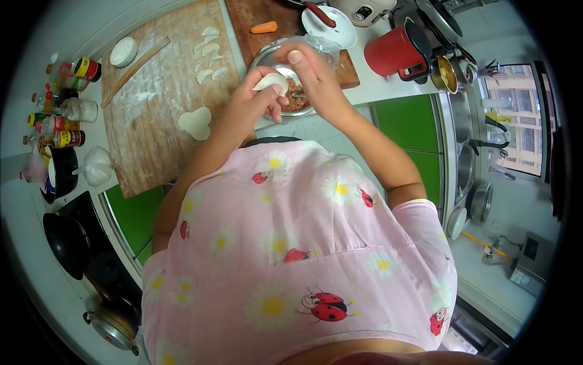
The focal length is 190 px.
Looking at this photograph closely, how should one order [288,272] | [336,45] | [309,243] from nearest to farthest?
[288,272] → [309,243] → [336,45]

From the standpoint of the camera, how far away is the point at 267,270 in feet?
0.549

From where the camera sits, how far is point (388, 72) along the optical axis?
51.8cm

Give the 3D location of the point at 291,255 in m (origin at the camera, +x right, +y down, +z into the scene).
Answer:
(0.010, 0.084, 0.180)

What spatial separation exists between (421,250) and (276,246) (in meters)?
0.178

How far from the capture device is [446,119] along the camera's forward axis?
0.645m

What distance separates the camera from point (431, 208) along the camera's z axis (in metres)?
0.218

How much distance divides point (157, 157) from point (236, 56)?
0.371 m

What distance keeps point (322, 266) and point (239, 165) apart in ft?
0.711

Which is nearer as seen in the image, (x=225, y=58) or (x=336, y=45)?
(x=336, y=45)

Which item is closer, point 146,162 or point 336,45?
point 336,45

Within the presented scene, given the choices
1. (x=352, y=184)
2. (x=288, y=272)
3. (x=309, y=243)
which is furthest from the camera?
(x=352, y=184)

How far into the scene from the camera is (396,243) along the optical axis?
183mm

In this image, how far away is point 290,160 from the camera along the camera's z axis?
32.5 centimetres

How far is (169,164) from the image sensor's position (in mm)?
460

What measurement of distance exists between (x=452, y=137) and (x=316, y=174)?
97.3 centimetres

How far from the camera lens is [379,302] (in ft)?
0.400

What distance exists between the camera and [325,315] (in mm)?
119

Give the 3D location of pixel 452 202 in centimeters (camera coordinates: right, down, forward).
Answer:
(98.4, 16.3, 71.9)

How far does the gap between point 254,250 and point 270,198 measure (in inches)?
3.67

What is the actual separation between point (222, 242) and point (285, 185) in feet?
0.441

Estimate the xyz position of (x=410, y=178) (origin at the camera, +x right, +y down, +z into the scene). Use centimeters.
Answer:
(23.3, 0.8, 27.6)
